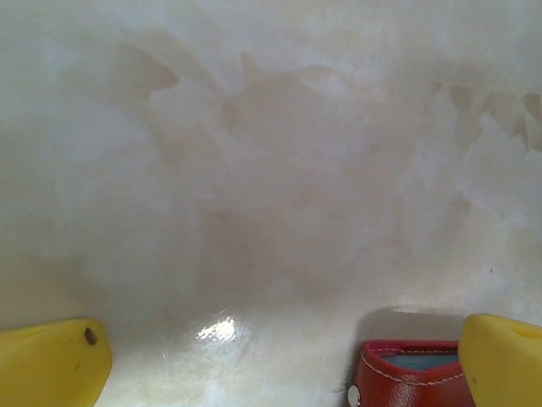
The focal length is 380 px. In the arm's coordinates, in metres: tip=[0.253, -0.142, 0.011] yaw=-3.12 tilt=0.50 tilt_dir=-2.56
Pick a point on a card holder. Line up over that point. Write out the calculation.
Card holder: pixel (403, 385)
Spot straight below the gripper: (267, 319)
Error right in the picture: about 0.038 m
Error up in the picture: about -0.024 m
Picture right, in the arm's axes = (cos(yaw), sin(yaw)) = (cos(-3.12), sin(-3.12)) = (-1.000, -0.022)
Picture up, in the arm's axes = (-sin(yaw), cos(yaw)) = (0.022, -1.000)
Move = error right * picture right + error up * picture up = 0.038 * (-1.000, -0.022) + (-0.024) * (0.022, -1.000) = (-0.039, 0.023) m
Target = tip + move = (0.253, -0.142) + (-0.039, 0.023) = (0.214, -0.119) m
Distance to move = sqrt((-0.039)^2 + 0.023^2) = 0.045 m
Lined up already (within 0.02 m)? 0.045 >= 0.02, so no
